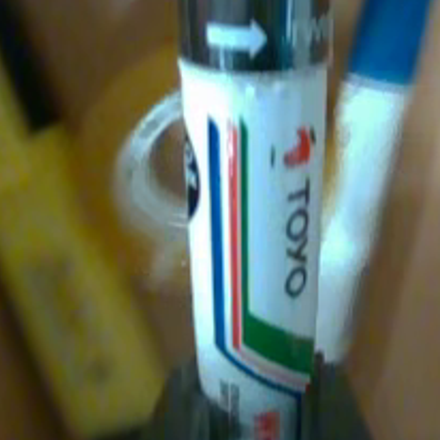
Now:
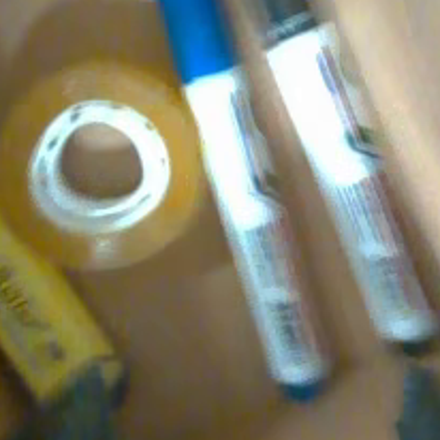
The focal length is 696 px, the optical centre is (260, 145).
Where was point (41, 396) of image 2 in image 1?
[74, 418]
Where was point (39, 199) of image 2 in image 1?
[121, 191]
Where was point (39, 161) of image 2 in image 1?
[130, 147]
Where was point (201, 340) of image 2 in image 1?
hidden
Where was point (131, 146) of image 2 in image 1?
hidden
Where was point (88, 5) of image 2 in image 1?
out of view
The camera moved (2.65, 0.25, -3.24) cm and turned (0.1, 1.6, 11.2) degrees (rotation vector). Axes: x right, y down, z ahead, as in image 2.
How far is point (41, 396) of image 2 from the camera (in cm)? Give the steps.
In image 1: (74, 418)
Lens distortion: small
Corrected for the turn = (74, 418) rotated by (-0.1, -1.6, -11.2) degrees = (110, 454)
Shift in x = 110 − 41 = 69 px
Pixels from centre = 110 − 260 = -150 px
Depth = (focal length × move right − pixels from centre × move ahead) / shift = (696 × 2.65 − (-150) × (-3.24)) / 69 = (1844.4 − 486) / 69 = 1358.4 / 69 = 19.7 cm
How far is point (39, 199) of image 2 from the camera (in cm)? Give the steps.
In image 1: (121, 191)
Lens distortion: small
Corrected for the turn = (121, 191) rotated by (-0.1, -1.6, -11.2) degrees = (113, 221)
Shift in x = 113 − 39 = 74 px
Pixels from centre = 113 − 260 = -147 px
Depth = (focal length × move right − pixels from centre × move ahead) / shift = (696 × 2.65 − (-147) × (-3.24)) / 74 = (1844.4 − 476.28) / 74 = 1368.12 / 74 = 18.5 cm
